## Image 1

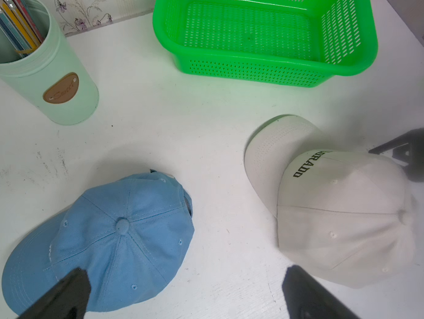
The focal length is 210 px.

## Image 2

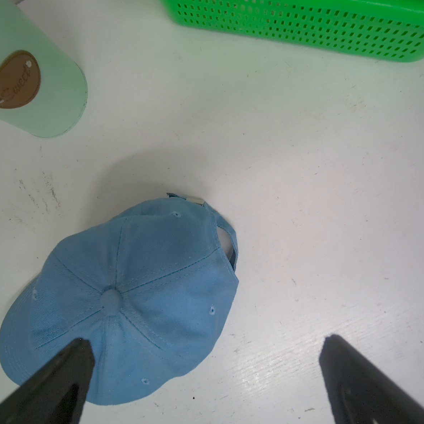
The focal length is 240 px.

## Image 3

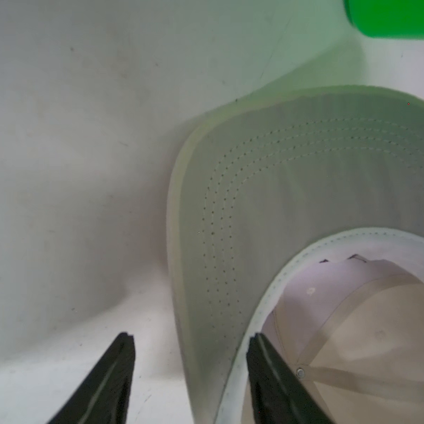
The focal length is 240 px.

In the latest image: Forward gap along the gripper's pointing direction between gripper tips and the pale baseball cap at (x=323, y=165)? Approximately 4.2 centimeters.
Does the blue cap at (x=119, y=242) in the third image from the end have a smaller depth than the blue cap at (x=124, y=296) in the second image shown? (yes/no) No.
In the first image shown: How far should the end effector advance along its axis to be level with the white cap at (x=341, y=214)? Approximately 13.9 centimeters.
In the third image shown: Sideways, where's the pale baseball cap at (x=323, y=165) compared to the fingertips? Right: 6.0 centimeters.
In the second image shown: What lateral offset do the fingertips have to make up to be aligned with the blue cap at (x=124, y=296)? Left: 5.9 centimeters.
